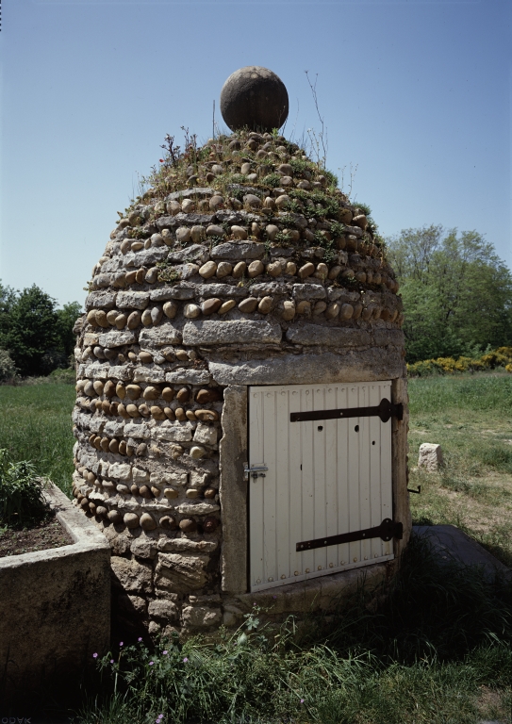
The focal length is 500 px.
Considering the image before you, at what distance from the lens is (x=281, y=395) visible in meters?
4.18

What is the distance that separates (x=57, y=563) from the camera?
3635mm

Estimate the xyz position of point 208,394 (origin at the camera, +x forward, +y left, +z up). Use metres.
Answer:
(4.05, 0.38, -0.26)

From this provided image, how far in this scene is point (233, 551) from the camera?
397 centimetres

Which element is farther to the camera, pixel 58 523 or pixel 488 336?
pixel 488 336

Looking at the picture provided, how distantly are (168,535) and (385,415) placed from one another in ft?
7.38

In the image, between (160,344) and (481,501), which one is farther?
(481,501)

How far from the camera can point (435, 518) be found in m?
7.57

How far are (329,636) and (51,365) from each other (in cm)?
3769

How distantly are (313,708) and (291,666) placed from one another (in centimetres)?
44

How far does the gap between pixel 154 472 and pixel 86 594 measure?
1.01 metres

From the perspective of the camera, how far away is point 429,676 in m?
3.71

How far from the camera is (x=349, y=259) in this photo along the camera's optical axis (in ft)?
15.6

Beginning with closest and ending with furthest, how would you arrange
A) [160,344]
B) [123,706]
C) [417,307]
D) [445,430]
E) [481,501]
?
1. [123,706]
2. [160,344]
3. [481,501]
4. [445,430]
5. [417,307]

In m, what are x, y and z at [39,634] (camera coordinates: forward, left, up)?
(3.55, 1.53, -1.92)

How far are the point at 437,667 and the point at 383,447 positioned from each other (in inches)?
70.8

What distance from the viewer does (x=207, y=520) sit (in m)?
4.02

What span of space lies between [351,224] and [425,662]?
12.7 feet

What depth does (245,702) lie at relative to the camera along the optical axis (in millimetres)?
3432

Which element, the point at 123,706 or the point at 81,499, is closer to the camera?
the point at 123,706

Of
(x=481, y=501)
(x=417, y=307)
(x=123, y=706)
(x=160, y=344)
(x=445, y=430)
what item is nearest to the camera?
(x=123, y=706)

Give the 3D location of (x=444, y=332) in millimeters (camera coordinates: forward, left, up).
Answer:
(37781, -14154, 2229)

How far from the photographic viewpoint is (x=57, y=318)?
41500 mm
